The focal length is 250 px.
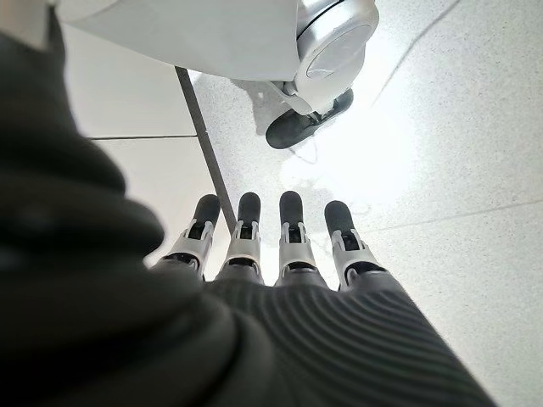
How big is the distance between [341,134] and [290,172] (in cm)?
12.3

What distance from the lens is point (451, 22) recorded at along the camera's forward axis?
0.406 m

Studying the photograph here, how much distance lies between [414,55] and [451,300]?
1.546 ft

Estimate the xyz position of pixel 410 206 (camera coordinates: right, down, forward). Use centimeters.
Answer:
(31.7, 0.4, 49.6)

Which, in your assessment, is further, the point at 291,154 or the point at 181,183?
the point at 291,154

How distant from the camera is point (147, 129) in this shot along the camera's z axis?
14.21 inches

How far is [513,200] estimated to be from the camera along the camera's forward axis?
1.438ft

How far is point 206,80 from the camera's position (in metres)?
0.523

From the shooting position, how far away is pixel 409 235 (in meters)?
0.508

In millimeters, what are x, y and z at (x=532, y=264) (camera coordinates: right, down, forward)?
(522, 112, 449)

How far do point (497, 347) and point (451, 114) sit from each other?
0.469m

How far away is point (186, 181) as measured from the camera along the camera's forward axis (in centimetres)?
41.4

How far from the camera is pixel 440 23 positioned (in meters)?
0.410

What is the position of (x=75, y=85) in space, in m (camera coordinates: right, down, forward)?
(-0.188, -0.129, 0.273)

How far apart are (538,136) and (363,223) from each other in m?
0.312

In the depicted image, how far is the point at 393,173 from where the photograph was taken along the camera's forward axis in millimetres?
490

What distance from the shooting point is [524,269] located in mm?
455

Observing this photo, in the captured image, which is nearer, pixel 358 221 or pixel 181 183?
pixel 181 183

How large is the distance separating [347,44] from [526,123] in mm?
443

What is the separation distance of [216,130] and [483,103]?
1.575 ft
